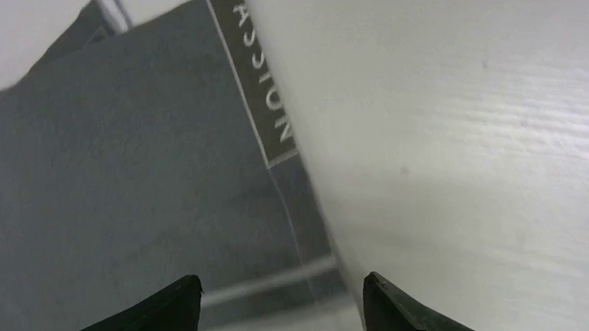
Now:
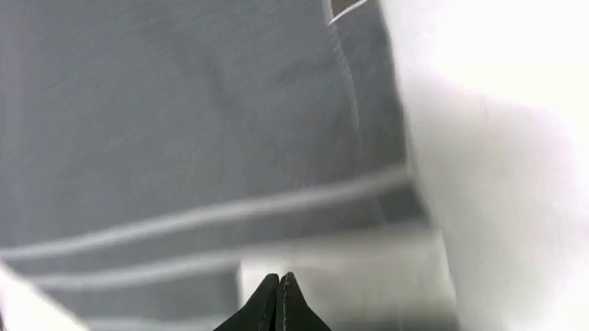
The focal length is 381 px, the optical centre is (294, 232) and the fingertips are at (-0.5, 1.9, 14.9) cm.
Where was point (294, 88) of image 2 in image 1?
[244, 208]
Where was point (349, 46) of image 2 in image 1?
[282, 182]
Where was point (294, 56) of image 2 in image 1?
[243, 187]
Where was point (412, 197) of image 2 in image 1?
[339, 276]
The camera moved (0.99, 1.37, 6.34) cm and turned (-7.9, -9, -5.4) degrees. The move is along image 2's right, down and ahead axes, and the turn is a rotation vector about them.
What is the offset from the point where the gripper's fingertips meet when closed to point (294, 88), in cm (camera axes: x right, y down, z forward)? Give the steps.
Match in image 1: (244, 208)
Lens distortion: small
With the camera's turn undone = (244, 208) rotated by (7.9, 9, 5.4) degrees = (309, 153)
Parallax in y = 153 - 88 = 65 px
Pixels from centre = 153 - 232 = -79 px
Depth = (focal length * move down - pixels from centre * move ahead) / parallax = (381 * 1.37 - (-79) * 6.34) / 65 = (521.97 - (-500.86)) / 65 = 1022.83 / 65 = 15.7 cm
Right of the camera = (x - centre x) * depth / focal length = (294 - 294) * 15.7 / 381 = 0.0 cm
Down from the camera = (y - centre y) * depth / focal length = (88 - 232) * 15.7 / 381 = -5.9 cm
Offset = (right, down, depth) - fingertips = (0.0, -5.9, 15.7) - (-0.5, 1.9, 14.9) = (0.5, -7.8, 0.8) cm
If I closed now, would that point be between the fingertips? no
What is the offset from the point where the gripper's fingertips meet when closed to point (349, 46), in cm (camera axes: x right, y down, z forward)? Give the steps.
Match in image 1: (282, 182)
Lens distortion: small
With the camera's turn undone = (282, 182) rotated by (7.9, 9, 5.4) degrees = (350, 128)
Parallax in y = 128 - 46 = 82 px
Pixels from centre = 128 - 232 = -104 px
Depth = (focal length * move down - pixels from centre * move ahead) / parallax = (381 * 1.37 - (-104) * 6.34) / 82 = (521.97 - (-659.36)) / 82 = 1181.33 / 82 = 14.4 cm
Right of the camera = (x - centre x) * depth / focal length = (349 - 294) * 14.4 / 381 = 2.1 cm
Down from the camera = (y - centre y) * depth / focal length = (46 - 232) * 14.4 / 381 = -7.0 cm
Offset = (right, down, depth) - fingertips = (2.1, -7.0, 14.4) - (-0.5, 1.9, 14.9) = (2.6, -8.9, -0.5) cm
If I closed now, would that point be between the fingertips? no
